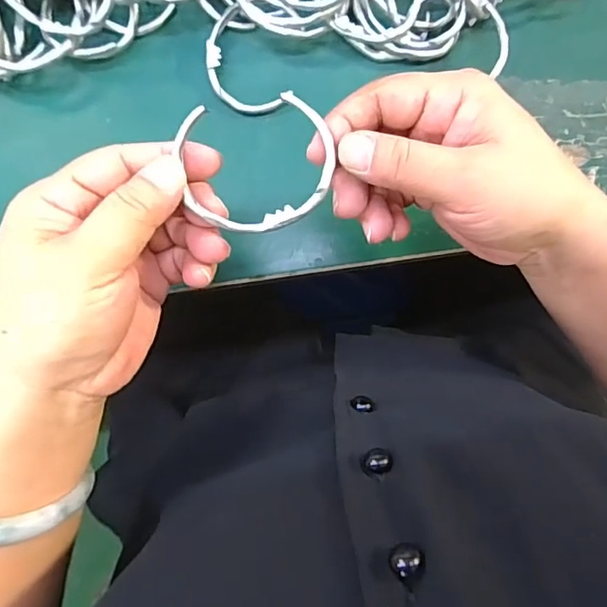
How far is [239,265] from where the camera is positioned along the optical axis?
0.985 feet

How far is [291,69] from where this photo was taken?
307 mm

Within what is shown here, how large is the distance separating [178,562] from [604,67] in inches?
13.76

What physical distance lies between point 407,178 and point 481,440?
0.354 feet

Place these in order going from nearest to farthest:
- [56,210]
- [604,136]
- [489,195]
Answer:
[489,195] → [56,210] → [604,136]

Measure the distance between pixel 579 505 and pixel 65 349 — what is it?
7.43 inches

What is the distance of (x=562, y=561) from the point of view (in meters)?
0.152

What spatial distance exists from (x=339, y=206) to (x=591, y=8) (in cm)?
23.4

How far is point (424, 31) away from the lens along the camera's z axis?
0.972ft

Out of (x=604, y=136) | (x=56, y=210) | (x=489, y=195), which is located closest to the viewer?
(x=489, y=195)

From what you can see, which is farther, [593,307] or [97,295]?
[593,307]

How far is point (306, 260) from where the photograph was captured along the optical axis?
0.298m

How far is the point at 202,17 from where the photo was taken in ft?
1.005

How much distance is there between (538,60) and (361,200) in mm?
183

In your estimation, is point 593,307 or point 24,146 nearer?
point 593,307

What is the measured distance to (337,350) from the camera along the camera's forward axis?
294 millimetres

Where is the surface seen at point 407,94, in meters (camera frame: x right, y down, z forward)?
(0.044, -0.085, 0.198)

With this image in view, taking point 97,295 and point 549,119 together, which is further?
point 549,119

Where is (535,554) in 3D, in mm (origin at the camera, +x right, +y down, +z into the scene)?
(74, 78, 156)

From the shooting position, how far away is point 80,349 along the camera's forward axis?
20.5 cm

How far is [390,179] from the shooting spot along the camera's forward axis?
0.658 feet

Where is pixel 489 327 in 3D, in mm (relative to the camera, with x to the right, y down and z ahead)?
(178, 21, 461)
